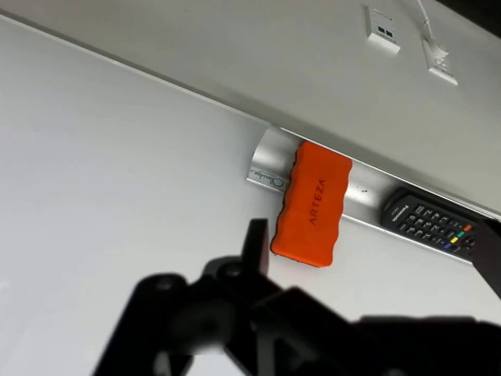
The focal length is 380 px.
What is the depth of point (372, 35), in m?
0.67
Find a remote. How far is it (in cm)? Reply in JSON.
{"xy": [435, 222], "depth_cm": 41.1}
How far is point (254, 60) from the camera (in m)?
0.49
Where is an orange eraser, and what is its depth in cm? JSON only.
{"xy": [308, 222], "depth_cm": 34.1}
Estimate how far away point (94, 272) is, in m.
0.30
